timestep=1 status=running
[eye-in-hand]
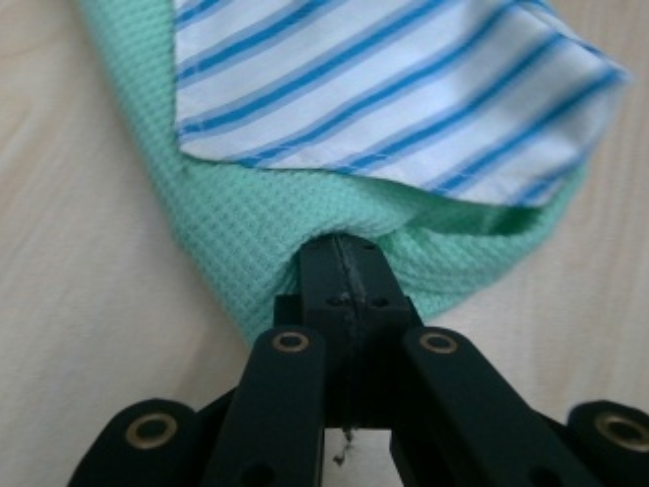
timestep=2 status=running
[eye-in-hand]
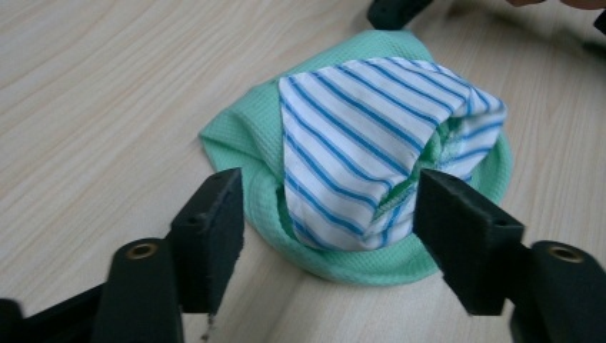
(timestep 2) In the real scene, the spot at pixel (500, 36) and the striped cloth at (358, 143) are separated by 8.2 inches, point to point.
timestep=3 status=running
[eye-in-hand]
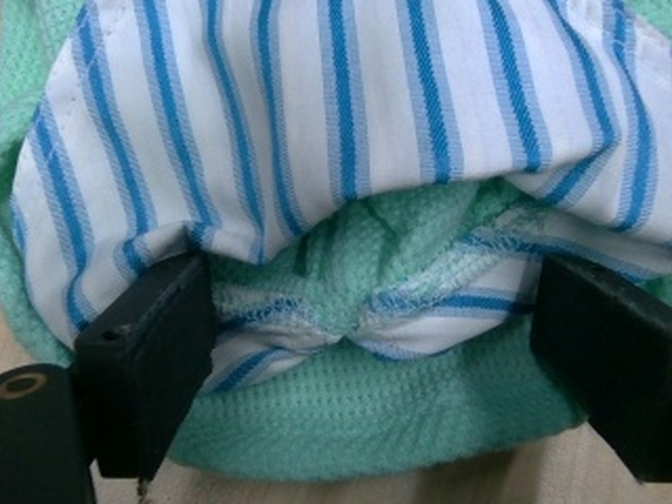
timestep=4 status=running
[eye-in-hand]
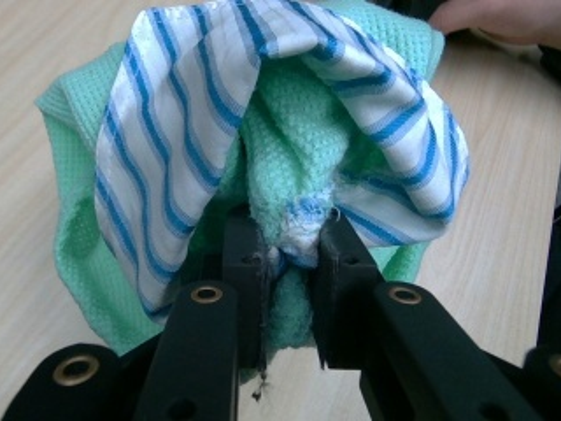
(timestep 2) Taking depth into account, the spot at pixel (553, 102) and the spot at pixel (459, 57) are 3.1 inches apart.
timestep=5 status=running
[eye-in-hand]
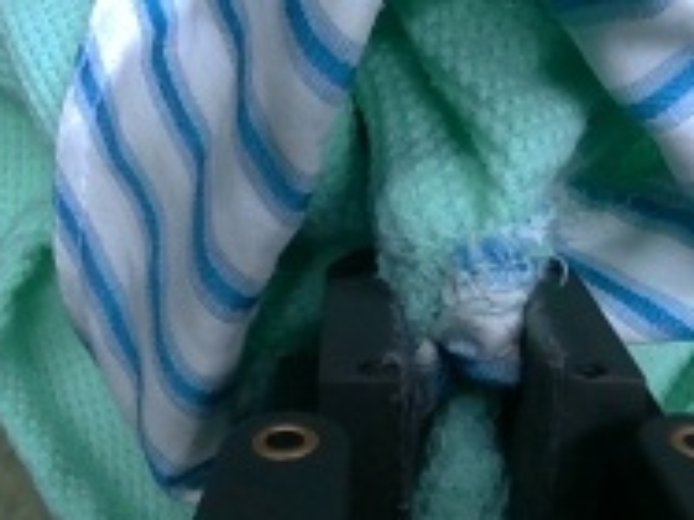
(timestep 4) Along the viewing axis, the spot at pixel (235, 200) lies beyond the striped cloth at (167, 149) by 0.8 inches.
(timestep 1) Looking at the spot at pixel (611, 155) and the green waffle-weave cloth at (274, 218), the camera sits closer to the green waffle-weave cloth at (274, 218).
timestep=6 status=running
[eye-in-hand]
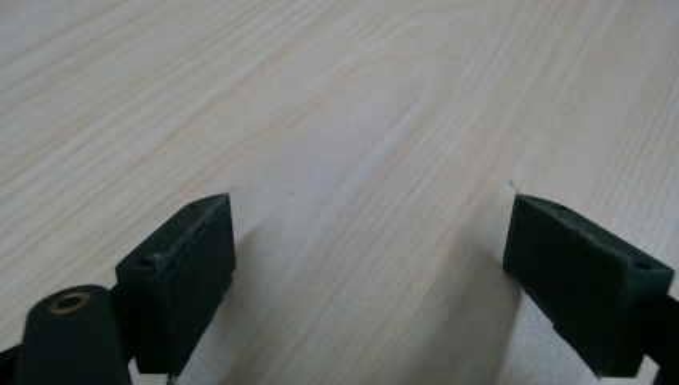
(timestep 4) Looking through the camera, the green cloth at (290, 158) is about 3.6 inches away.
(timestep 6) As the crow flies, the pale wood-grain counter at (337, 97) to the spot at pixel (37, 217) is 4.2 inches.
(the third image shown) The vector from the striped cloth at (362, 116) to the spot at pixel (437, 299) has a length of 1.4 inches.
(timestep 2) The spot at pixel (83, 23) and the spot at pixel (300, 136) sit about 6.6 inches from each other.
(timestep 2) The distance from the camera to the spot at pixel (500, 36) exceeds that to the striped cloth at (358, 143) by 4.4 inches.
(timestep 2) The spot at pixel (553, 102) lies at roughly 9.4 inches from the camera.
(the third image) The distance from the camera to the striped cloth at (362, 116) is 2.8 inches.
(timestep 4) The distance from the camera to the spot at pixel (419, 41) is 4.4 inches.
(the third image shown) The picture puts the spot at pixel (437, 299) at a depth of 3.3 inches.
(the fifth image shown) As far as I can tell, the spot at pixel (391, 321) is 3.4 inches from the camera.
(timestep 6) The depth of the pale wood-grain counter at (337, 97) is 5.2 inches.
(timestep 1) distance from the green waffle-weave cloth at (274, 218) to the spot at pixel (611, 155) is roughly 4.9 inches
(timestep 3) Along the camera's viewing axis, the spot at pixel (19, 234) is 3.3 inches out.
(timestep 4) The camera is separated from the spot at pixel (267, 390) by 8.2 inches.
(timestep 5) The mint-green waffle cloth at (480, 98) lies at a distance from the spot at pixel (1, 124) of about 3.3 inches.
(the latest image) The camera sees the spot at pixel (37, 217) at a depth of 4.3 inches.
